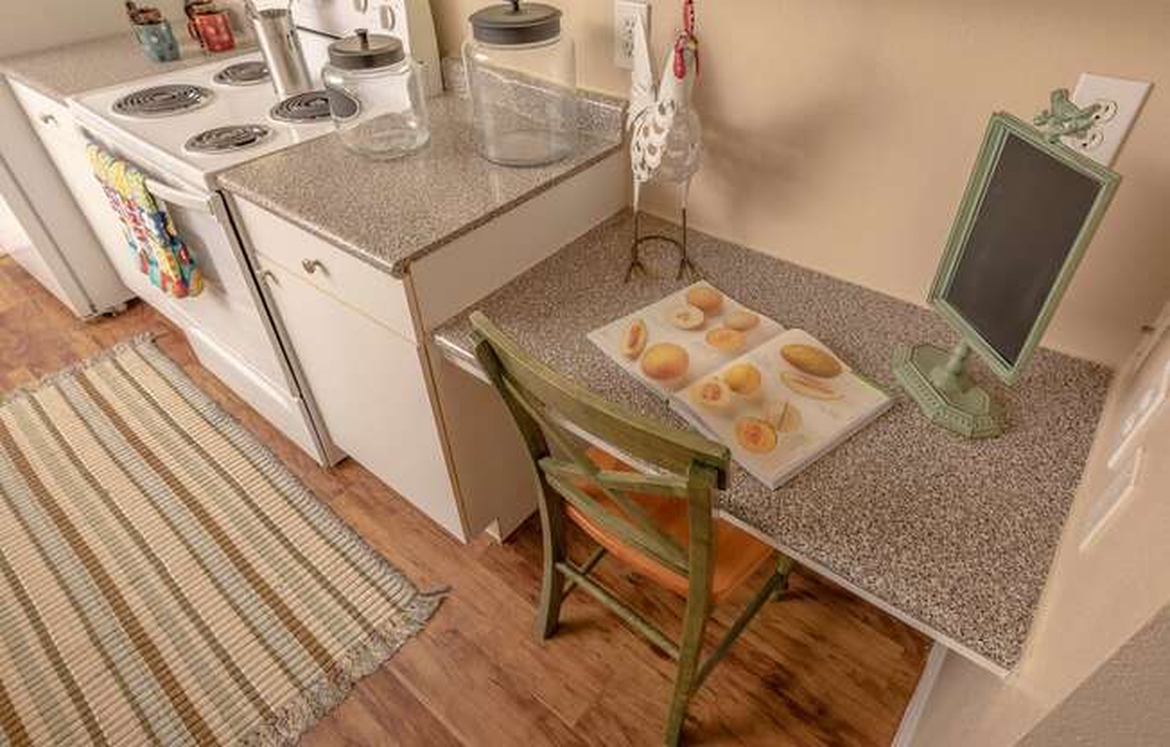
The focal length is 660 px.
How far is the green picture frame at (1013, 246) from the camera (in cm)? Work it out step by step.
Edge pixels: (1065, 145), (967, 342)
Actual size: about 26.8 cm
Apparent size = sqrt((1065 - 967)^2 + (342 - 145)^2) = 220 px
Distance from the camera = focal length * actual size / apparent size = 660 * 26.8 / 220 = 80.4 cm
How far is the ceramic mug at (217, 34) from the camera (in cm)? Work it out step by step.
Edge pixels: (196, 31), (234, 31)
Actual size: about 11.0 cm
Apparent size = 234 - 196 = 38 px
Distance from the camera = focal length * actual size / apparent size = 660 * 11.0 / 38 = 191.1 cm
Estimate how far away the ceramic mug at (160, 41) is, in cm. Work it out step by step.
Edge pixels: (151, 23), (164, 62)
Actual size: about 11.6 cm
Apparent size = sqrt((164 - 151)^2 + (62 - 23)^2) = 41 px
Distance from the camera = focal length * actual size / apparent size = 660 * 11.6 / 41 = 186.7 cm
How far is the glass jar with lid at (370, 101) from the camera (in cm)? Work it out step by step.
Edge pixels: (376, 32), (376, 159)
Actual size: about 28.0 cm
Apparent size = 159 - 32 = 127 px
Distance from the camera = focal length * actual size / apparent size = 660 * 28.0 / 127 = 145.5 cm
